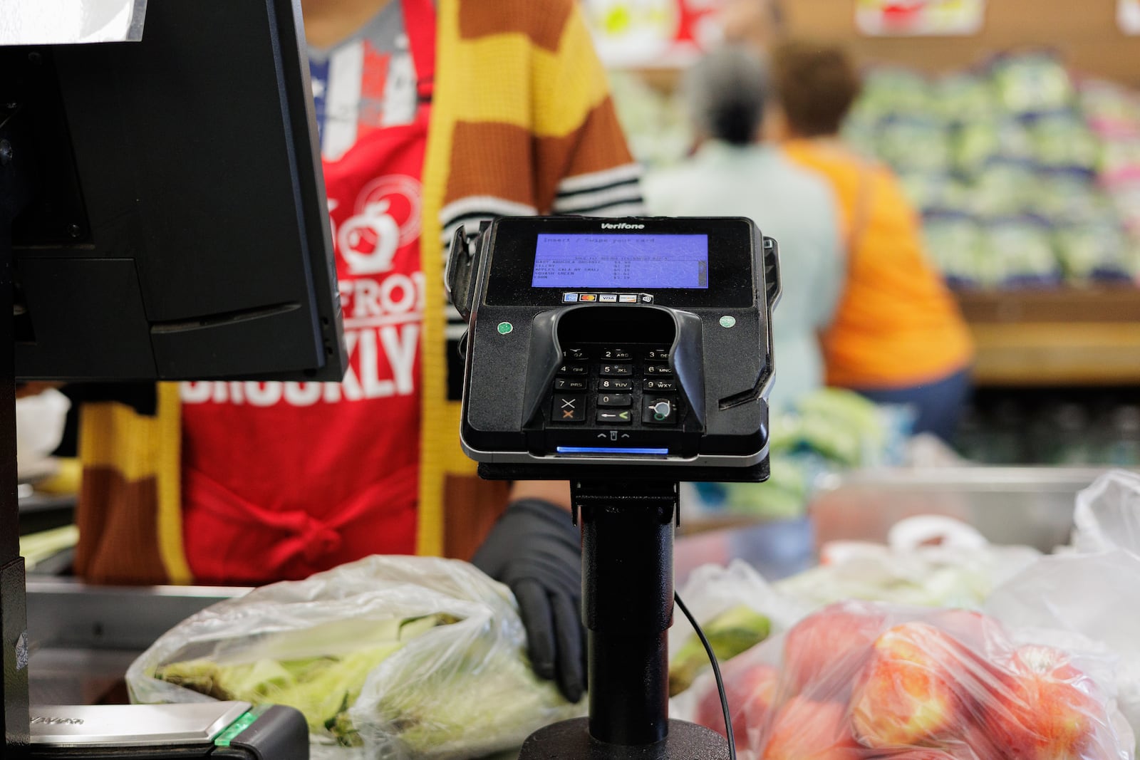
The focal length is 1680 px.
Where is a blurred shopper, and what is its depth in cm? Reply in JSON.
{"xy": [881, 253], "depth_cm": 304.2}
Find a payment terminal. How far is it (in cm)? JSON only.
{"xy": [617, 343], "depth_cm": 105.5}
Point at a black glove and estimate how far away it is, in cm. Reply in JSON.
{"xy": [541, 586], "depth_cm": 124.5}
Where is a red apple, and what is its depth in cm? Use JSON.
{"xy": [910, 689], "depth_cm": 113.6}
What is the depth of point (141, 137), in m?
1.09
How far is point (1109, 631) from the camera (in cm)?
127.0
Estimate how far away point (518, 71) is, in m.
1.45
